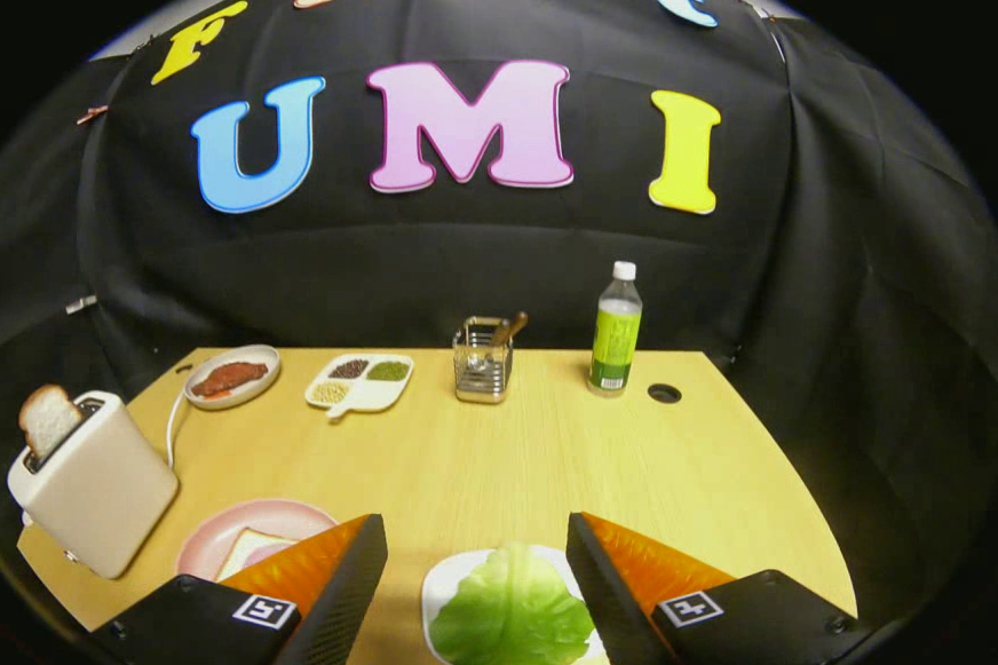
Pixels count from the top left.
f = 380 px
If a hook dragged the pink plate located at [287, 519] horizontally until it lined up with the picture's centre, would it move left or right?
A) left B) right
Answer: B
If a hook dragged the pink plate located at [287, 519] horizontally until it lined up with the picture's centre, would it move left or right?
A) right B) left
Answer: A
